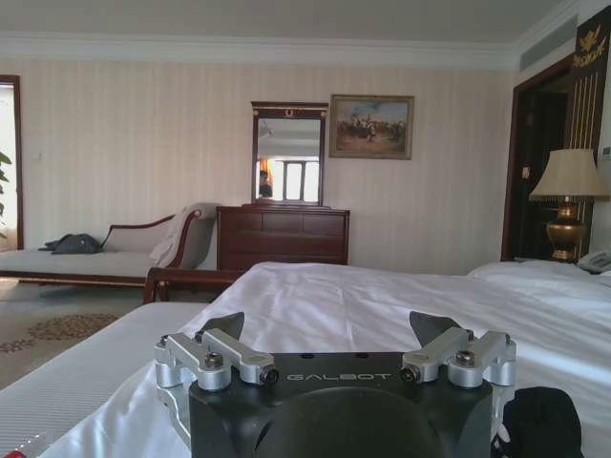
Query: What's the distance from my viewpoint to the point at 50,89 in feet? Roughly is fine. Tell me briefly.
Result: I'd estimate 12 feet.
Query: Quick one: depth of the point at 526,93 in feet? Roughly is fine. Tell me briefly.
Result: That's 11 feet.
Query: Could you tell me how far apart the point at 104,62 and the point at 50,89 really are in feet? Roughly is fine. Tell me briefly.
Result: I get 2 feet.
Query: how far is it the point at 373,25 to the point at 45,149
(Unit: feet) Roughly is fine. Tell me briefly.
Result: Just about 11 feet.
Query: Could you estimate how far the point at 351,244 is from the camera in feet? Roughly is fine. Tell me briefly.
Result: Roughly 12 feet.
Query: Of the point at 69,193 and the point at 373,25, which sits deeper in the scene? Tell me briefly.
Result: the point at 69,193
